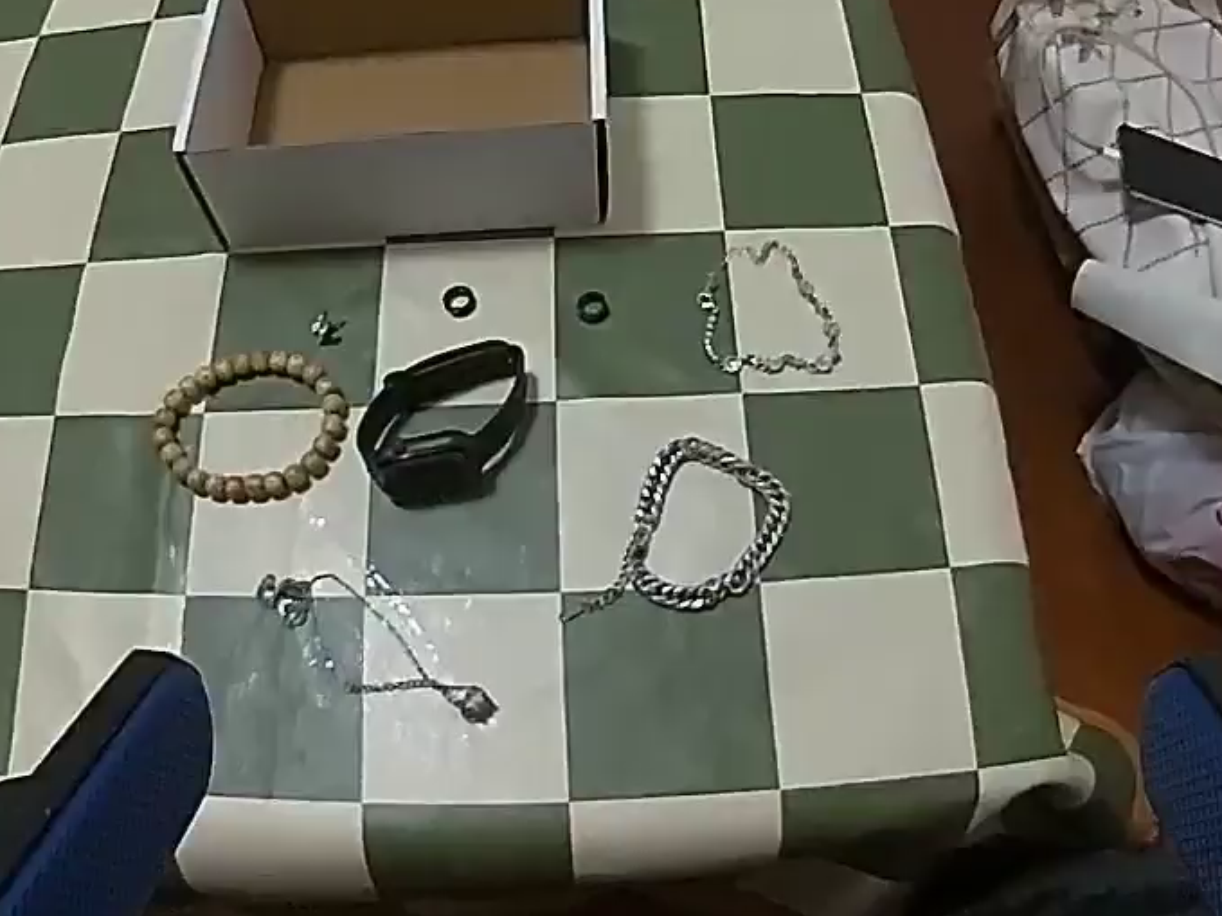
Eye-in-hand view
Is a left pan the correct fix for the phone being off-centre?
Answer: No
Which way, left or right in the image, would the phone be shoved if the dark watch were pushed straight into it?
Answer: Right
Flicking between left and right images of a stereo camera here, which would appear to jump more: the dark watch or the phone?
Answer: The dark watch
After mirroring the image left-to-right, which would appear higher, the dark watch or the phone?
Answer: The phone
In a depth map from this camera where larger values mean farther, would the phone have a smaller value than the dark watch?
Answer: No
